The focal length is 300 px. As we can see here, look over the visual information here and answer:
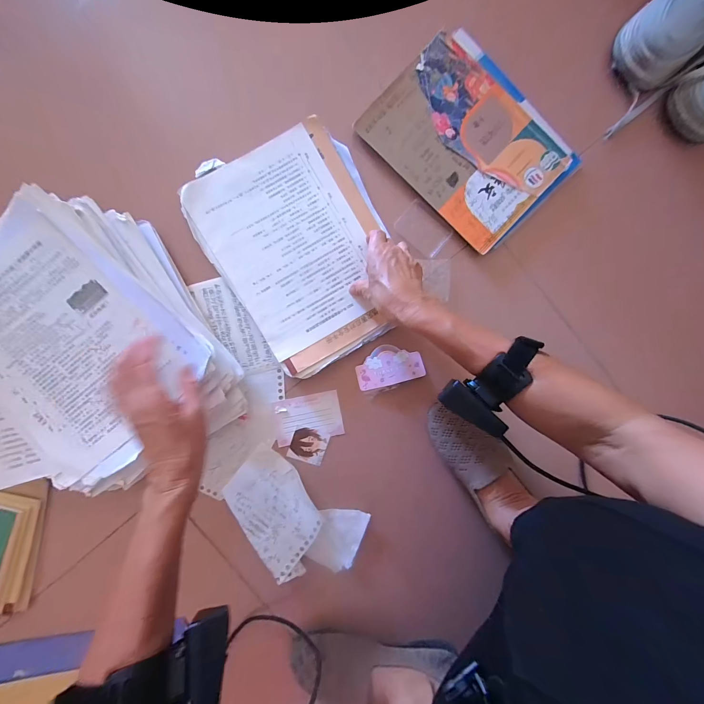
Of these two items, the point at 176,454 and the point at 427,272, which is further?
the point at 427,272

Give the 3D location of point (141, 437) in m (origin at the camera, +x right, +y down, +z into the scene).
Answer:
(-0.194, 0.078, 0.279)

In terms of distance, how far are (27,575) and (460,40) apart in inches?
36.80

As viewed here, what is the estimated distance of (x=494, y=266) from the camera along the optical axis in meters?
0.451

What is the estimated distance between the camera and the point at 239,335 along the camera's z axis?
42.5cm

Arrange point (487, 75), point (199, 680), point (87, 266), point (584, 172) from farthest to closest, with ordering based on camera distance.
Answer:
1. point (584, 172)
2. point (487, 75)
3. point (87, 266)
4. point (199, 680)

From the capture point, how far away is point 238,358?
1.389ft

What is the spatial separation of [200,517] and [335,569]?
0.203 m

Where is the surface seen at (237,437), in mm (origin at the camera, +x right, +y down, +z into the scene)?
(-162, 121, 429)

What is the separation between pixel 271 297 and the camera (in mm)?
417

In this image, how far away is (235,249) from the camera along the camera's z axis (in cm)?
41.2

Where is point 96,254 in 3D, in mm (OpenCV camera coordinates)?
(-307, -118, 364)

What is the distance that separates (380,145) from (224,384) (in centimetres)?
38.8

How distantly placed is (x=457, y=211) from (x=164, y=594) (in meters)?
0.530

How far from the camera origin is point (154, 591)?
242 mm

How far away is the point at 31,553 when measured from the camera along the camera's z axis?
40.4 cm

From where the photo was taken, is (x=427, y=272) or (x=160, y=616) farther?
(x=427, y=272)

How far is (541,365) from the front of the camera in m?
0.274

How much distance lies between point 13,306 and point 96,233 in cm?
13.0

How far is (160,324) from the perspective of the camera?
37.4cm

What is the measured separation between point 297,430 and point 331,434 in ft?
0.157

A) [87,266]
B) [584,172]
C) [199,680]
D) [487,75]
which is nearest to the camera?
[199,680]

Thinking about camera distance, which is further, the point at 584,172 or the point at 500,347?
the point at 584,172
